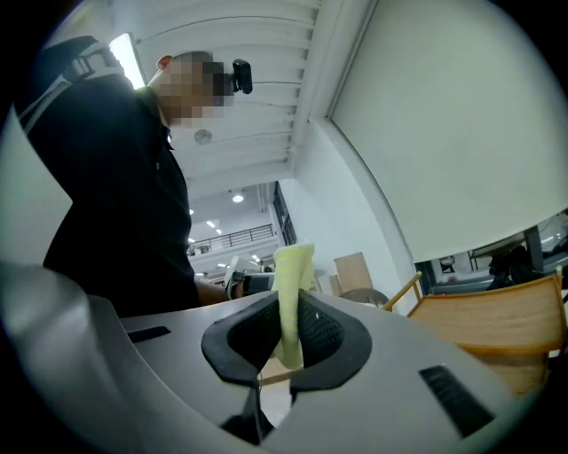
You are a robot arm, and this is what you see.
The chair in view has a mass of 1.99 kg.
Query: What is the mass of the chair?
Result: The chair has a mass of 1.99 kg.
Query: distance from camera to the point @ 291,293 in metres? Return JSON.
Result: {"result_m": 0.10}
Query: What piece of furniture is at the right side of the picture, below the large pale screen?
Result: A wooden-framed chair
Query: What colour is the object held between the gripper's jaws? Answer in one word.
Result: Yellow
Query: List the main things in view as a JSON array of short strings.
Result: ["person", "gripper jaws", "pale yellow object", "table", "chair", "large pale screen", "ceiling lights"]
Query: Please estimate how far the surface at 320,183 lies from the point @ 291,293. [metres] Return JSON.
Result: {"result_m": 1.71}
